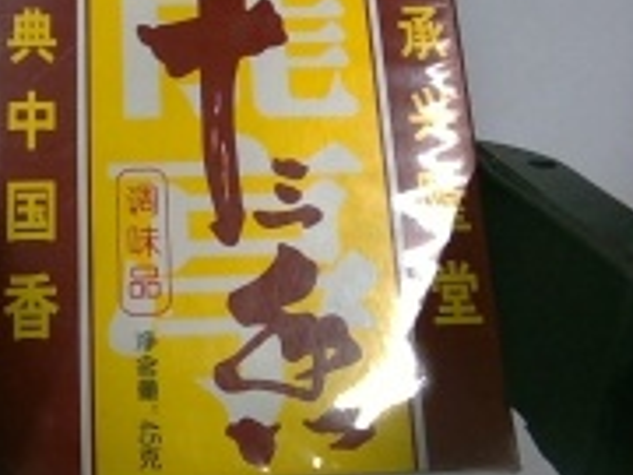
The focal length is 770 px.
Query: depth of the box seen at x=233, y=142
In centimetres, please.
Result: approximately 8.4 cm
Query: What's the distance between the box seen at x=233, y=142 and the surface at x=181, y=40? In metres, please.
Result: approximately 0.014 m
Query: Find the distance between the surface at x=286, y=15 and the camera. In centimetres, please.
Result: approximately 9.1 cm
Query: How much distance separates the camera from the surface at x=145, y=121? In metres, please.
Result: approximately 0.083 m
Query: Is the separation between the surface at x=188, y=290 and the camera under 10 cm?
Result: yes
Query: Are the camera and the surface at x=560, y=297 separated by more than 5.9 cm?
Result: yes
